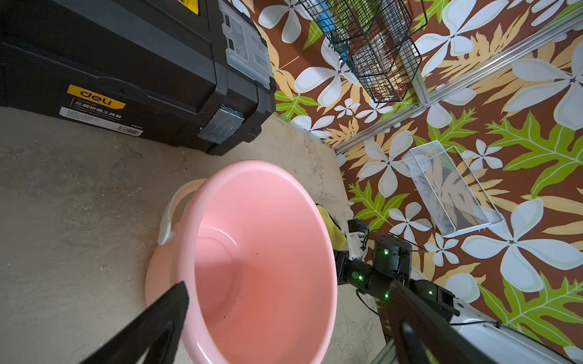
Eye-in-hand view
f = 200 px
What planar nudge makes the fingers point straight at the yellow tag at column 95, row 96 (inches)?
Move 9.1 in left and 2.4 in up to align with the yellow tag at column 95, row 96.

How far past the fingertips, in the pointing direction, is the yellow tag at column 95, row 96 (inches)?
The yellow tag at column 95, row 96 is 7.7 in ahead.

